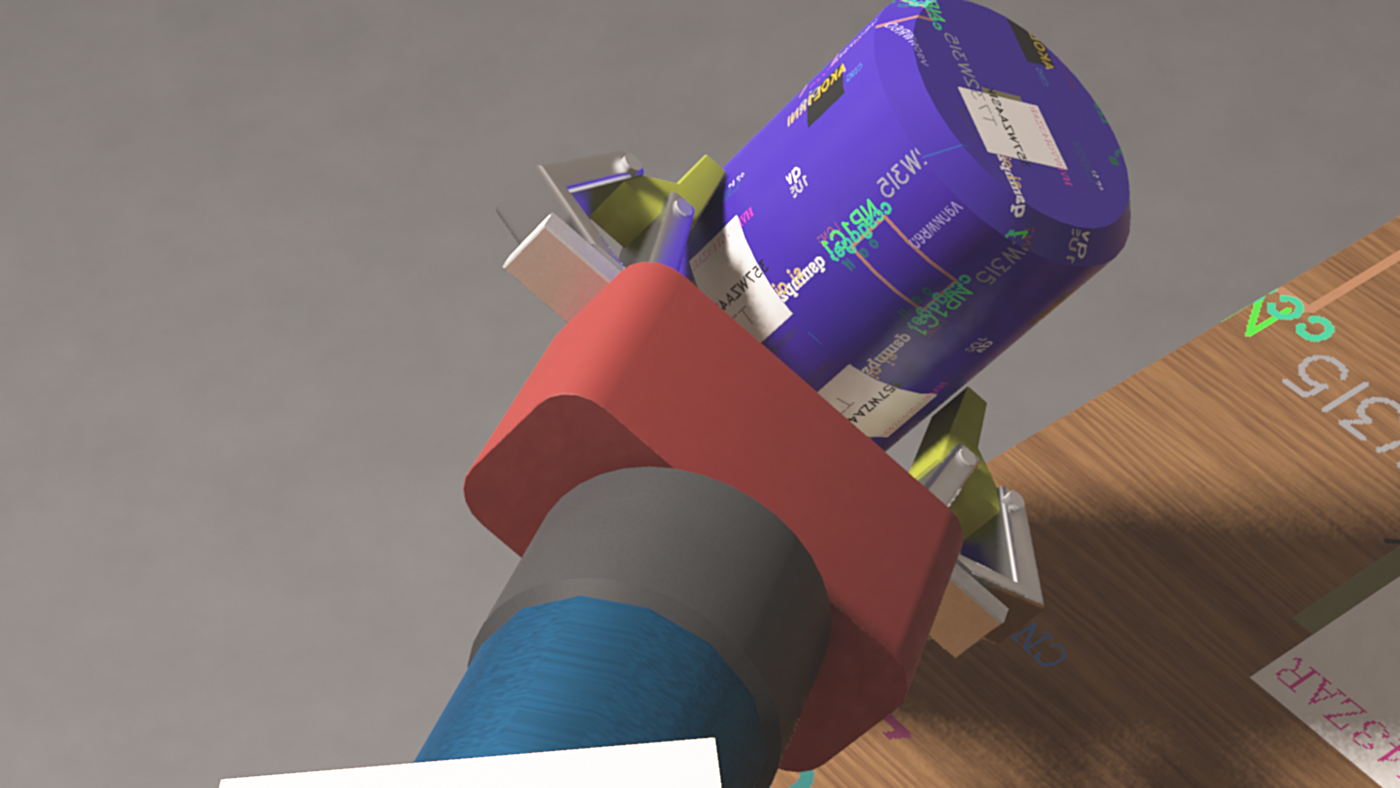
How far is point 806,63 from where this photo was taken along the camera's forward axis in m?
1.90

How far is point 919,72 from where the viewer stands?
2.010 feet

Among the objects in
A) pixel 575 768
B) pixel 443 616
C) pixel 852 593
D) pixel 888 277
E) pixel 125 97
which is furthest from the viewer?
pixel 125 97

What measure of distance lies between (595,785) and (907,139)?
0.20m

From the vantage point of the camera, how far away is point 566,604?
52.1 centimetres

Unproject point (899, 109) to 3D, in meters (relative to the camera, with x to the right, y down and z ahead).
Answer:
(0.042, -0.061, 0.609)

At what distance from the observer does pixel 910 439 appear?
1.64 meters

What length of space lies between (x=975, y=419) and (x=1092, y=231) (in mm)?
60

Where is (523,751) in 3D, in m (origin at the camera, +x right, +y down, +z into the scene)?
(-0.030, 0.061, 0.485)

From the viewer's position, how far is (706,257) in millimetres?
648

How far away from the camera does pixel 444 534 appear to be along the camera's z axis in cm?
160.4

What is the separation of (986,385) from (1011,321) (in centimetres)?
104.6

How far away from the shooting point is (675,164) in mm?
1831

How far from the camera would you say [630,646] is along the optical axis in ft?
1.67

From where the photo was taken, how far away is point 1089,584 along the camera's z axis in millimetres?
748

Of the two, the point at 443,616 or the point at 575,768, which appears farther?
the point at 443,616

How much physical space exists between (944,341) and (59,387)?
3.794 feet

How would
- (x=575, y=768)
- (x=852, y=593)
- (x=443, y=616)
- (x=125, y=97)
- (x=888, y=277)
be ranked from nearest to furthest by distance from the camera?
1. (x=575, y=768)
2. (x=852, y=593)
3. (x=888, y=277)
4. (x=443, y=616)
5. (x=125, y=97)

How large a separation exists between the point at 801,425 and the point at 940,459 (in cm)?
6.2

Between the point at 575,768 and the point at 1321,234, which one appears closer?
the point at 575,768

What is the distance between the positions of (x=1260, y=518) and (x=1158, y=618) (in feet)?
0.15

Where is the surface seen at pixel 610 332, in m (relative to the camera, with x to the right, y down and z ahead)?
(-0.018, -0.012, 0.571)
